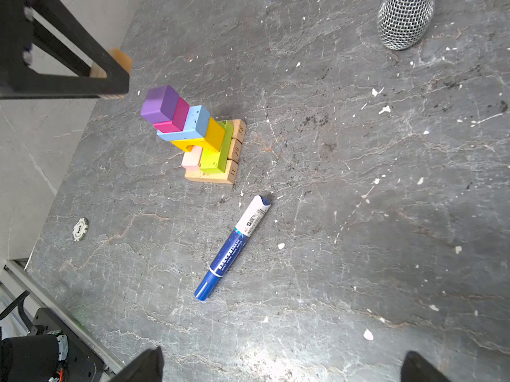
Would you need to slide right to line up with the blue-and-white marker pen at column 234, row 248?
no

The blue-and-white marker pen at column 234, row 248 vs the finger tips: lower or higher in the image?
higher

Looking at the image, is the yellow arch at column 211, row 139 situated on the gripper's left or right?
left

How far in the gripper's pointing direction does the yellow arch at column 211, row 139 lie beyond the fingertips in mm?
about 227 mm

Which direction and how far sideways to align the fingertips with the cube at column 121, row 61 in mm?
left by 123 mm

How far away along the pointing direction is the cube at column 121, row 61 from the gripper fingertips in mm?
about 164 mm

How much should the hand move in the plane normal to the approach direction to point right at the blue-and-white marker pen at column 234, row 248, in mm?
left by 49 mm, down by 58 mm

